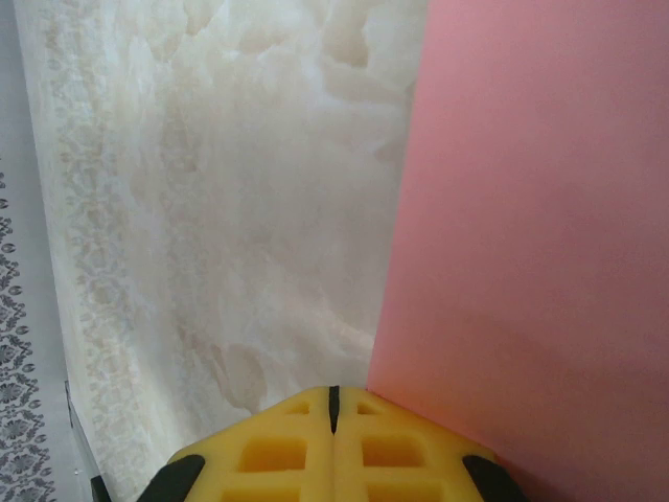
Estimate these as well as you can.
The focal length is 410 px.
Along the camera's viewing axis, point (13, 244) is 540 millimetres out.
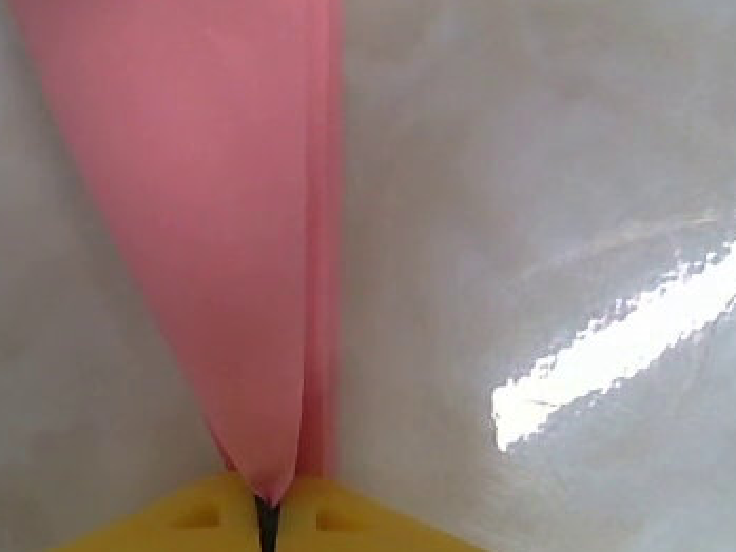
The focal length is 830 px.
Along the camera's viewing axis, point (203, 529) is 78 millimetres out.
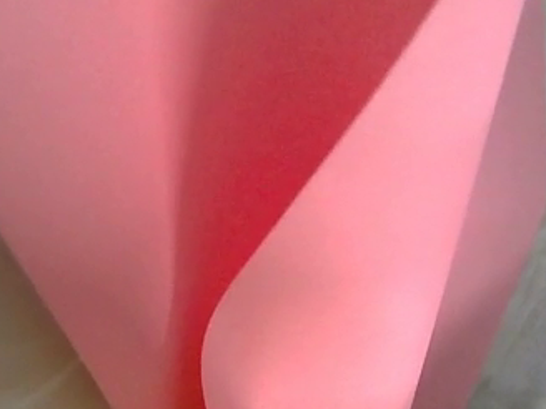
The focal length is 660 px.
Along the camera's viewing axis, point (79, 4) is 64 millimetres out.
